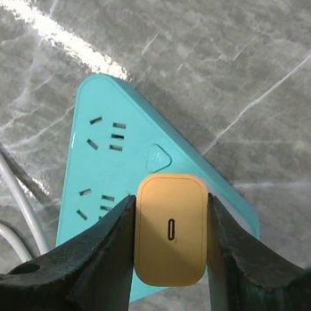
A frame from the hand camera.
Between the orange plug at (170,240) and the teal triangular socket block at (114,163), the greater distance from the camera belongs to the teal triangular socket block.
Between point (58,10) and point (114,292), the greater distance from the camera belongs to point (58,10).
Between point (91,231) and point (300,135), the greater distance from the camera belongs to point (300,135).
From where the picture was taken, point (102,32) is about 0.229 m away.
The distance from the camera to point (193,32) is 0.227 m.
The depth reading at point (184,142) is 0.205 m.
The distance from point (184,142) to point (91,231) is 0.110 m.
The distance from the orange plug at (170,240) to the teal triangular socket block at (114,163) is 0.080 m.
